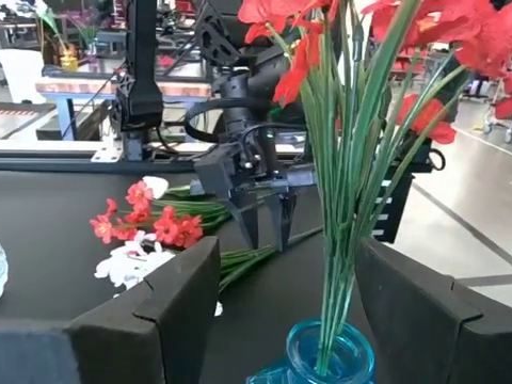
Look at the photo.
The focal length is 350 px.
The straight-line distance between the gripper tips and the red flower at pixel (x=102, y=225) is 38.0 centimeters.
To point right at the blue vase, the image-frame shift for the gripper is down.
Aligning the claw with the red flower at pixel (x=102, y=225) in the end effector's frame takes 20.7 centimeters left and 12.7 centimeters down.
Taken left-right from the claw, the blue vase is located 3.8 centimeters right.
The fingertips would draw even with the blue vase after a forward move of 4.4 centimeters.
